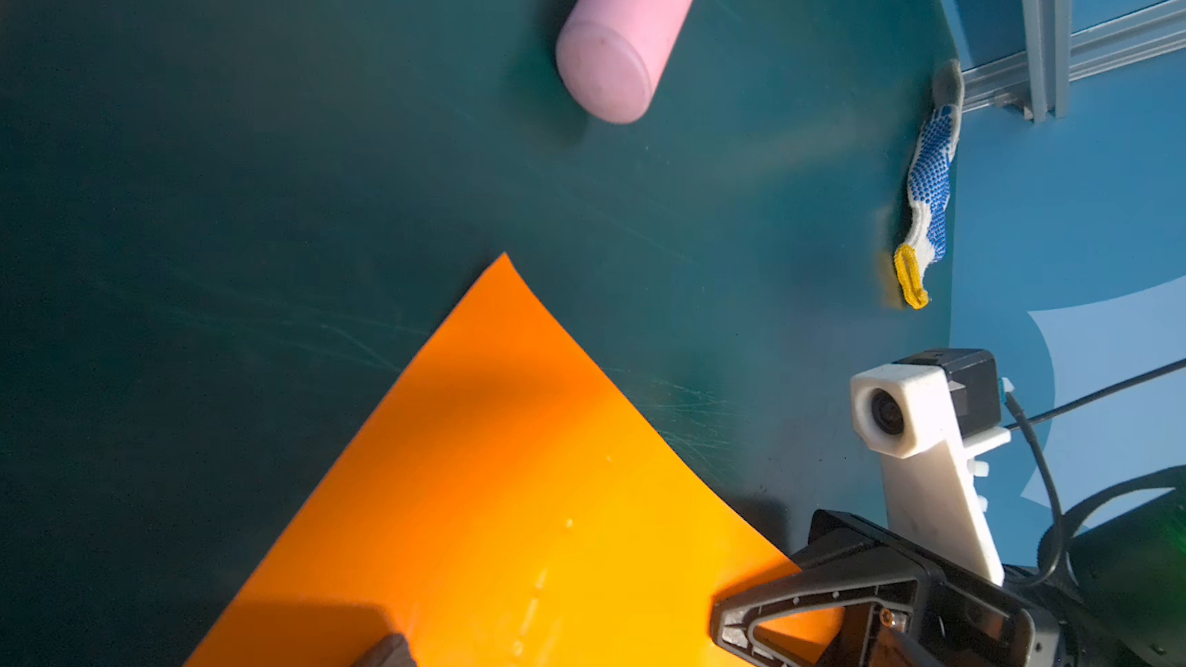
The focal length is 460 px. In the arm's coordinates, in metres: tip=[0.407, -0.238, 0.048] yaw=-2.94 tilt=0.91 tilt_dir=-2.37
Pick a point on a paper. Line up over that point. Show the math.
Paper: at (489, 504)
Spot straight below the gripper: (531, 585)
Gap right in the picture ~ -0.012 m
Gap up in the picture ~ 0.022 m
Picture right, in the arm's axes = (cos(yaw), sin(yaw)) = (cos(-2.94), sin(-2.94)) = (-0.980, -0.200)
Picture up, in the arm's axes = (-sin(yaw), cos(yaw)) = (0.200, -0.980)
Move = gap right * picture right + gap up * picture up = -0.012 * (-0.980, -0.200) + 0.022 * (0.200, -0.980) = (0.016, -0.019) m
New position = tip + move = (0.407, -0.238) + (0.016, -0.019) = (0.423, -0.257) m
Length of the move = sqrt(0.016**2 + (-0.019)**2) = 0.025 m
Already lined up (within 0.02 m)? 0.025 >= 0.02, so no
